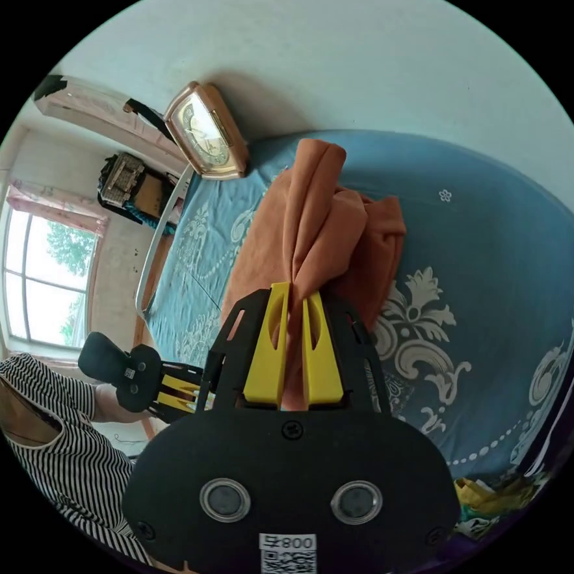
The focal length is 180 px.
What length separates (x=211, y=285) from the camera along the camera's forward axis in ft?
2.51

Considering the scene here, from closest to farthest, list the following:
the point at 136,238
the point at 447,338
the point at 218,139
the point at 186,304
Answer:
the point at 447,338 < the point at 218,139 < the point at 186,304 < the point at 136,238

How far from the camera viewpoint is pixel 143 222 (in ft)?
8.22

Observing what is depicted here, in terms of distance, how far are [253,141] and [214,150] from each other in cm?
21.2

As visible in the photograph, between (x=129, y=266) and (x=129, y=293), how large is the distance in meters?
0.58

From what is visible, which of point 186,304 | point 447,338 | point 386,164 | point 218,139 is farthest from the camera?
point 186,304

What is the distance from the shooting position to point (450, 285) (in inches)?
11.35

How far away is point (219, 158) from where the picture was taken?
0.79 meters

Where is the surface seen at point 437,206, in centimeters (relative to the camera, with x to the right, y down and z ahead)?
(34.6, -19.0, 31.4)

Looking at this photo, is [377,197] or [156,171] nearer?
[377,197]

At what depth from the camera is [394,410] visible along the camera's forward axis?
0.30 meters

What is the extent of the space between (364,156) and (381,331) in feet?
1.62

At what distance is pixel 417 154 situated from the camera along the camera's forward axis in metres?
0.34

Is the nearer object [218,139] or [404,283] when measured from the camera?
[404,283]

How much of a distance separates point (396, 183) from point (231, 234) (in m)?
0.64

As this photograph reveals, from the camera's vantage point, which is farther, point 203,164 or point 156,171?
point 156,171

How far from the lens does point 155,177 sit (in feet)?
7.26

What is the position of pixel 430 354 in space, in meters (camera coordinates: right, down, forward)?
(0.297, 0.139, 0.293)

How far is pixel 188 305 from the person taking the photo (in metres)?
0.86

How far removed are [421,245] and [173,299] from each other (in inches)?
46.79

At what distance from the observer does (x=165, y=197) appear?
2485 millimetres

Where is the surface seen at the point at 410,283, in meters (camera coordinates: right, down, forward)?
(0.266, -0.008, 0.342)

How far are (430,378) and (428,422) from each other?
0.11 meters
